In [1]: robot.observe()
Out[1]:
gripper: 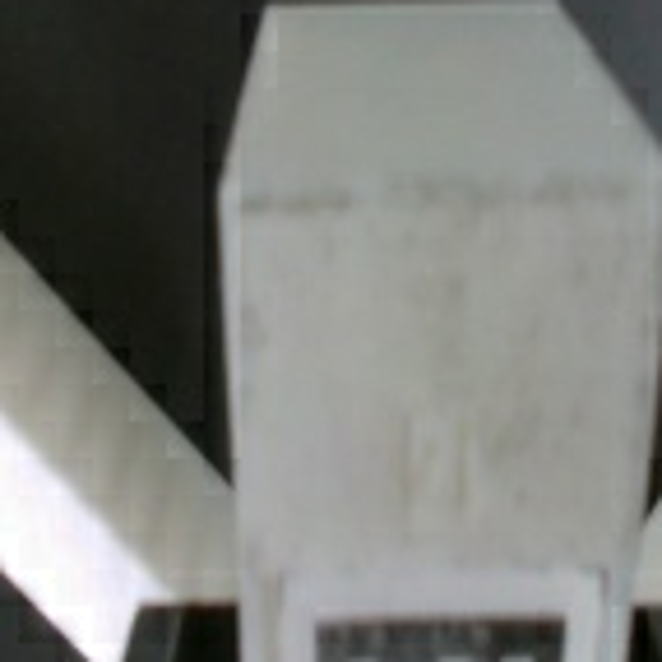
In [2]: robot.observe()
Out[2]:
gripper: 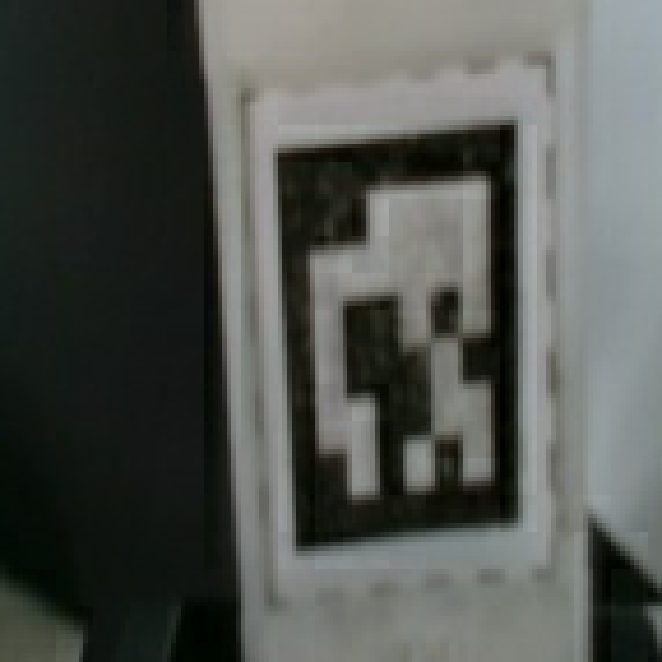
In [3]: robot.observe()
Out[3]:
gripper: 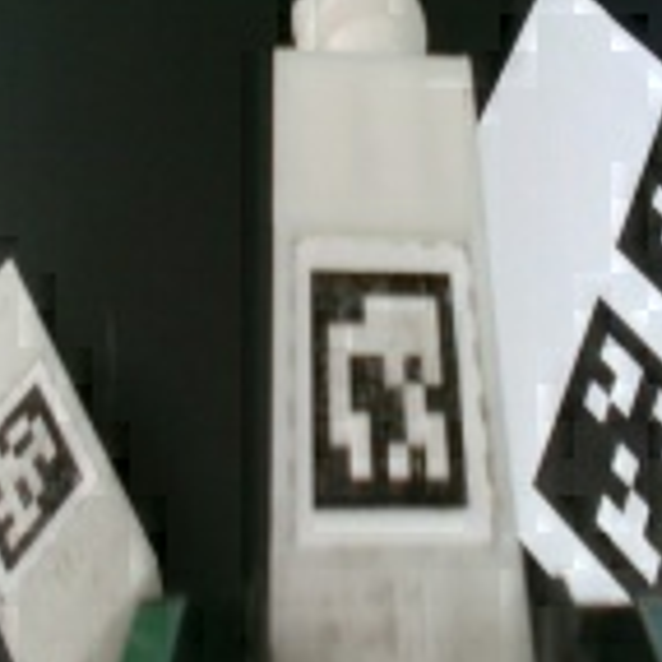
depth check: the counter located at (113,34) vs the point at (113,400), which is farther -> The counter located at (113,34)
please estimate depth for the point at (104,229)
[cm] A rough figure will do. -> Approx. 23 cm
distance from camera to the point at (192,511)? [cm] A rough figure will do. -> Approx. 21 cm
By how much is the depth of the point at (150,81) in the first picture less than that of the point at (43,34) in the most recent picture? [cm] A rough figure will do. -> 9 cm
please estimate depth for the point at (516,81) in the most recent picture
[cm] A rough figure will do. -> Approx. 26 cm
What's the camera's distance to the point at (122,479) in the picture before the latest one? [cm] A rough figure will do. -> Approx. 11 cm
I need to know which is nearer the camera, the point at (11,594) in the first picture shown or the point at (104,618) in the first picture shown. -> The point at (104,618) in the first picture shown
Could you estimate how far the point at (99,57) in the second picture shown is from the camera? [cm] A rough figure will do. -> Approx. 10 cm
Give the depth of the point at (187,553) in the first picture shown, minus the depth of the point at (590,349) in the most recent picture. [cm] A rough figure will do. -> -7 cm
